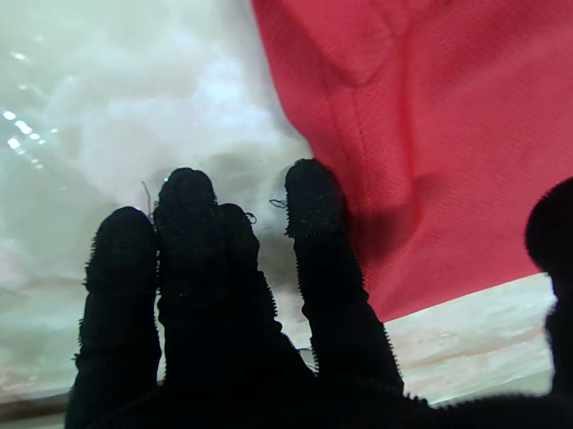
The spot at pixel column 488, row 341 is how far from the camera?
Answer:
That's 28.6 centimeters.
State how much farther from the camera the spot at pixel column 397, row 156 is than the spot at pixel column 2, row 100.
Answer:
Something like 3.7 centimeters.
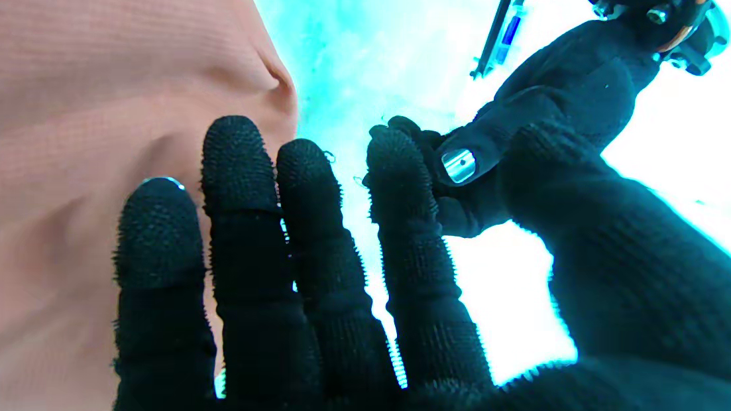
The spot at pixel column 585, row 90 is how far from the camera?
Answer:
That's 19.3 centimeters.
